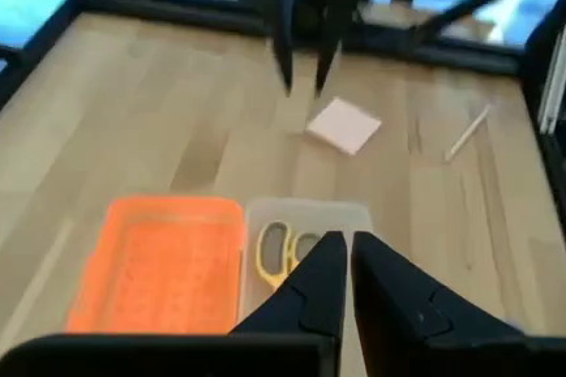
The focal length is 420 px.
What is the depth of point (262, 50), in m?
0.66
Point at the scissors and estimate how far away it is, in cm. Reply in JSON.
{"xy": [283, 247], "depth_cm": 44.2}
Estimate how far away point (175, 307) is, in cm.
39.4
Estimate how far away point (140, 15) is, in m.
0.67
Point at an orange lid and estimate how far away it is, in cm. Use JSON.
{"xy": [158, 287], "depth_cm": 40.1}
